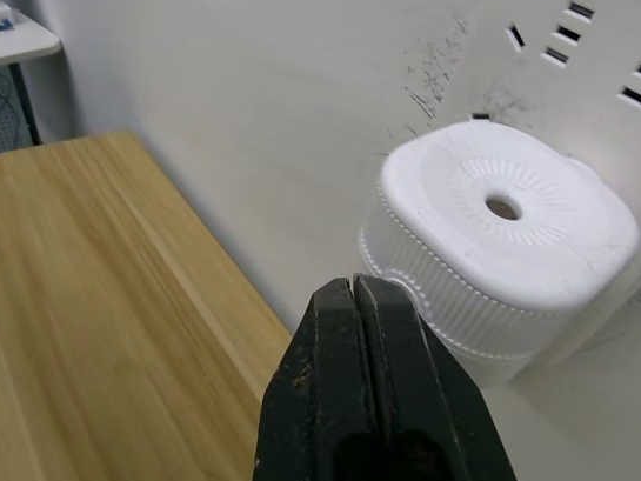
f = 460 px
From the viewpoint of this shot, is the point at x=100, y=378 under 18 centimeters away?
1: Yes
2: No
2

Quick one: the point at x=246, y=305 nearer the lens than the point at x=471, y=319?
1: Yes
2: No
2

How much distance separates the camera from the point at x=375, y=219?
1: 100.9 centimeters
2: 10.6 centimeters
3: 22.5 centimeters
4: 47.6 centimeters
2

Which of the point at x=493, y=305 and the point at x=214, y=248 is at the front, depth-wise?
1: the point at x=214, y=248
2: the point at x=493, y=305
2

